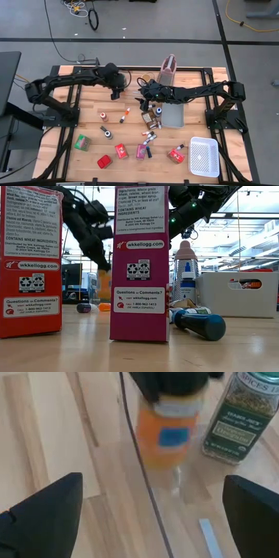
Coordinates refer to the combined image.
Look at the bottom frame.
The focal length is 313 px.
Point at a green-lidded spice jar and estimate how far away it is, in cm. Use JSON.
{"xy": [248, 401], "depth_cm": 24.9}
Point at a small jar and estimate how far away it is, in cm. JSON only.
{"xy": [166, 430], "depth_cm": 21.2}
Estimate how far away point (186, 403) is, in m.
0.195
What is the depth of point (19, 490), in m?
0.274
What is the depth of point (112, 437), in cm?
32.1
